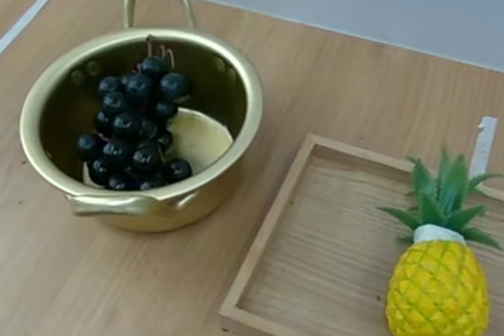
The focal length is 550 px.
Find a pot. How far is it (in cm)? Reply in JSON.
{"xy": [217, 124], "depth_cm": 44.4}
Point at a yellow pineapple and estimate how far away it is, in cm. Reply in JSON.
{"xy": [437, 285], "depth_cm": 30.4}
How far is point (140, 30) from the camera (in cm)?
41.7
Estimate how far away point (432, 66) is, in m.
0.488
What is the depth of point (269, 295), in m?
0.365
